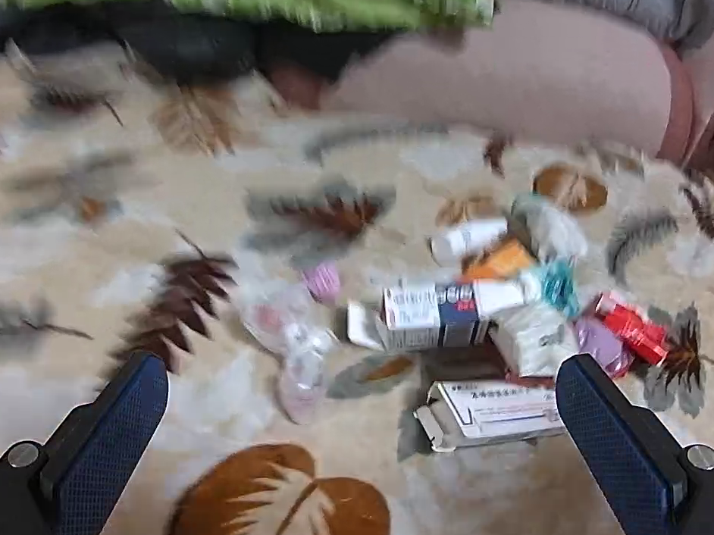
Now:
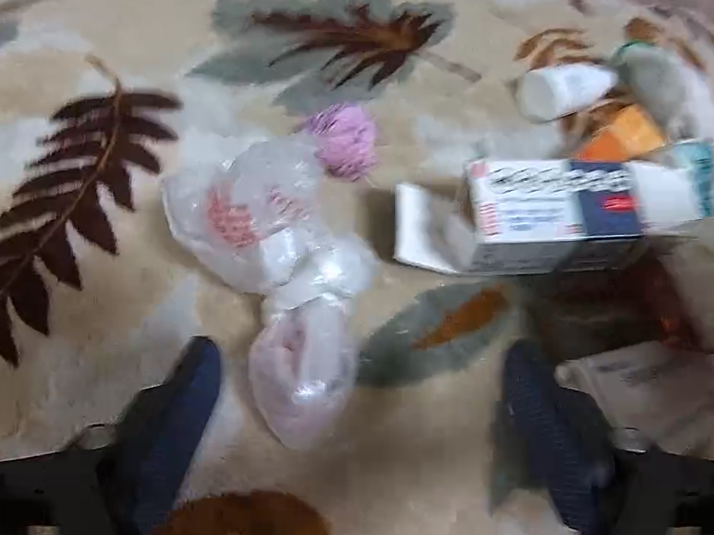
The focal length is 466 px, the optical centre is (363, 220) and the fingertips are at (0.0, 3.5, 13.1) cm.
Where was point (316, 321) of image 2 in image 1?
[307, 361]
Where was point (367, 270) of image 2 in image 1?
[333, 344]
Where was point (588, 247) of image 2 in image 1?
[448, 329]
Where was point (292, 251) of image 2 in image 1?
[298, 331]
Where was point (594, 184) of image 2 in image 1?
[453, 296]
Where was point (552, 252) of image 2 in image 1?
[431, 334]
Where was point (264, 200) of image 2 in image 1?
[285, 309]
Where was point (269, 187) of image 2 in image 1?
[286, 304]
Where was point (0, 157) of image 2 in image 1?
[137, 286]
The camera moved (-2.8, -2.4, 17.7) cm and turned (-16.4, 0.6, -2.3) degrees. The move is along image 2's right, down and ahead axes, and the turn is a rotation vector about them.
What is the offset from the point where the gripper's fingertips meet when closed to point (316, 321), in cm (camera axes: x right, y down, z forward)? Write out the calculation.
In image 1: (307, 361)
Lens distortion: too large to triangulate
Estimated depth ~ 13.4 cm
Right of the camera = (x - centre x) * depth / focal length = (316 - 363) * 13.4 / 466 = -1.4 cm
Down from the camera = (y - centre y) * depth / focal length = (321 - 220) * 13.4 / 466 = 2.9 cm
From the fingertips = (right, down, depth) - fingertips = (-1.4, 2.9, 13.4) - (0.0, 3.5, 13.1) = (-1.4, -0.6, 0.3) cm
Between the fingers? yes
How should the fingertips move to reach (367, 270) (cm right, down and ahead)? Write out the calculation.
In image 1: (333, 344)
Lens distortion: too large to triangulate
Estimated depth ~ 15.7 cm
Right of the camera = (x - centre x) * depth / focal length = (367 - 363) * 15.7 / 466 = 0.1 cm
Down from the camera = (y - centre y) * depth / focal length = (270 - 220) * 15.7 / 466 = 1.7 cm
From the fingertips = (right, down, depth) - fingertips = (0.1, 1.7, 15.7) - (0.0, 3.5, 13.1) = (0.1, -1.8, 2.6) cm
Between the fingers? no
